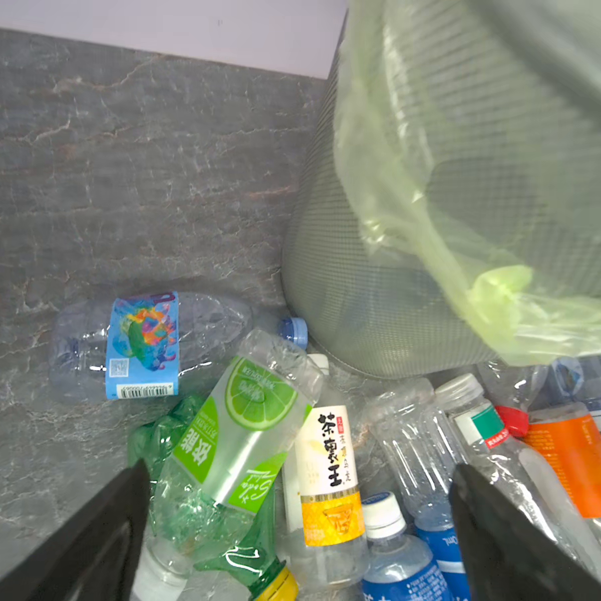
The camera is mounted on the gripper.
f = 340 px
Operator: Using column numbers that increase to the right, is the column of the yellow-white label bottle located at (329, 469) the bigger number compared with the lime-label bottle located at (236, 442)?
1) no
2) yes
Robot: 2
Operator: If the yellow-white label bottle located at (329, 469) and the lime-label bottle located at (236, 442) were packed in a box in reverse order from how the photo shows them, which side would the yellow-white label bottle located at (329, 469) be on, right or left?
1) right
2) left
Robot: 2
